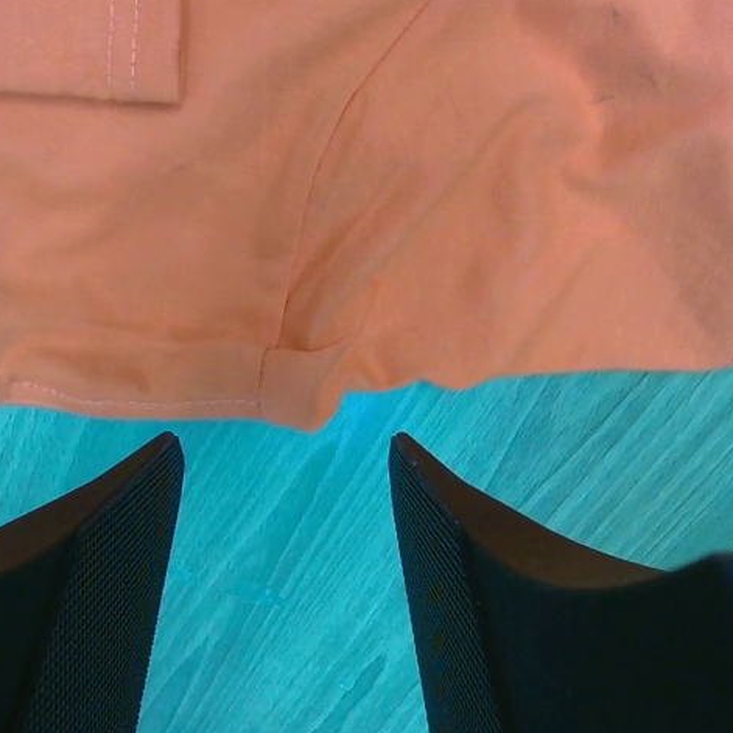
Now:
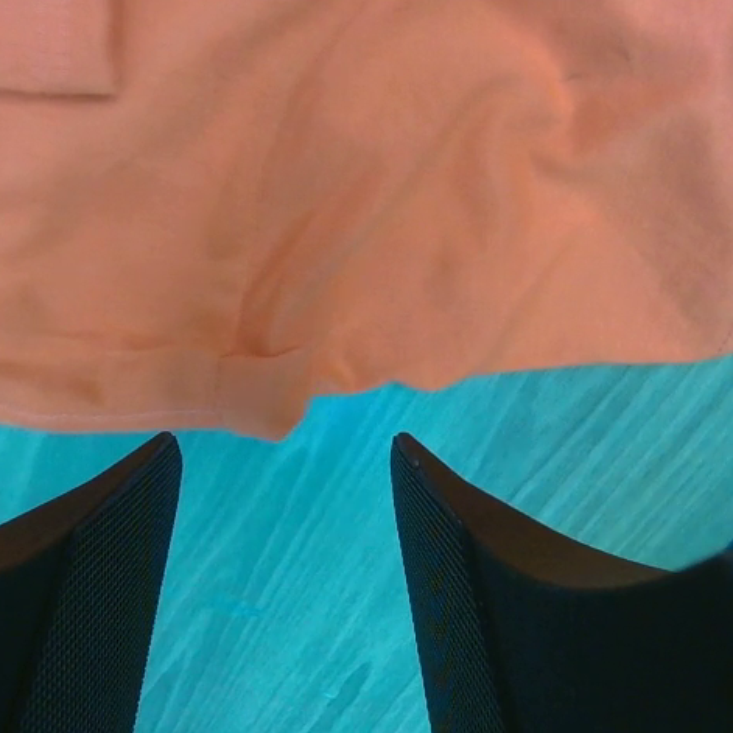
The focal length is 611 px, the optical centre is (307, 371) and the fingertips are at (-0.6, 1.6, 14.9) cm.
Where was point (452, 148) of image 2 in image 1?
[487, 162]
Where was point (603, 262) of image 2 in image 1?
[624, 272]
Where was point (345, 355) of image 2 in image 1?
[378, 352]
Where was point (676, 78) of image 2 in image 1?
[698, 103]
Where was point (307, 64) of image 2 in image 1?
[356, 81]
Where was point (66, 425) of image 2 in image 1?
[111, 411]
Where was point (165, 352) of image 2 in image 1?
[210, 344]
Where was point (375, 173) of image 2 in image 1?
[415, 183]
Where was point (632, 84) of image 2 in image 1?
[657, 108]
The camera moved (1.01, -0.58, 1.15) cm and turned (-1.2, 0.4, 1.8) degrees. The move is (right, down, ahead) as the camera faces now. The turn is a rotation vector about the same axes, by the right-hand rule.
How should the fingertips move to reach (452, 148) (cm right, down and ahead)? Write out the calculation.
Same point in image 1: (487, 162)
Lens distortion: small
Without the rotation = (487, 162) rotated by (1.2, -0.4, -1.8) degrees = (477, 143)
Parallax in x = 477 − 452 = 25 px
Pixels from centre = 477 − 307 = 170 px
Depth = (focal length × move right − pixels from centre × move ahead) ÷ parallax = (611 × 1.01 − 170 × 1.15) ÷ 25 = (617.11 − 195.5) ÷ 25 = 421.61 ÷ 25 = 16.9 cm
Right of the camera = (x − centre x) × depth ÷ focal length = (452 − 307) × 16.9 ÷ 611 = 4.0 cm
Down from the camera = (y − centre y) × depth ÷ focal length = (148 − 371) × 16.9 ÷ 611 = -6.2 cm
Offset = (right, down, depth) − fingertips = (4.0, -6.2, 16.9) − (-0.6, 1.6, 14.9) = (4.6, -7.8, 2.0) cm
Between the fingers? no
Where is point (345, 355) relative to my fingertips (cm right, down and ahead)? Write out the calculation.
Same point in image 1: (378, 352)
Lens distortion: small
Without the rotation = (378, 352) rotated by (1.2, -0.4, -1.8) degrees = (373, 337)
Parallax in x = 373 − 345 = 28 px
Pixels from centre = 373 − 307 = 66 px
Depth = (focal length × move right − pixels from centre × move ahead) ÷ parallax = (611 × 1.01 − 66 × 1.15) ÷ 28 = (617.11 − 75.9) ÷ 28 = 541.21 ÷ 28 = 19.3 cm
Right of the camera = (x − centre x) × depth ÷ focal length = (345 − 307) × 19.3 ÷ 611 = 1.2 cm
Down from the camera = (y − centre y) × depth ÷ focal length = (355 − 371) × 19.3 ÷ 611 = -0.5 cm
Offset = (right, down, depth) − fingertips = (1.2, -0.5, 19.3) − (-0.6, 1.6, 14.9) = (1.8, -2.1, 4.4) cm
Between the fingers? no
